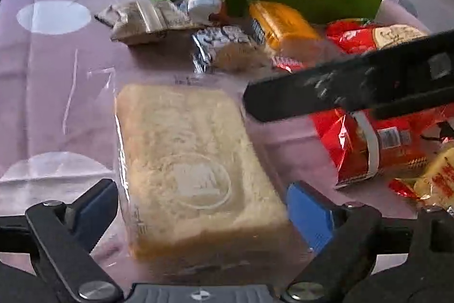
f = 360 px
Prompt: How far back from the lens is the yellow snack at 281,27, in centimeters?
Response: 28.2

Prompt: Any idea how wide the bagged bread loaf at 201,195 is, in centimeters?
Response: 6.5

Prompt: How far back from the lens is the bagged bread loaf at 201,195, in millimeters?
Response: 148

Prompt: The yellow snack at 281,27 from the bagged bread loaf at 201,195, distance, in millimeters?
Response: 180

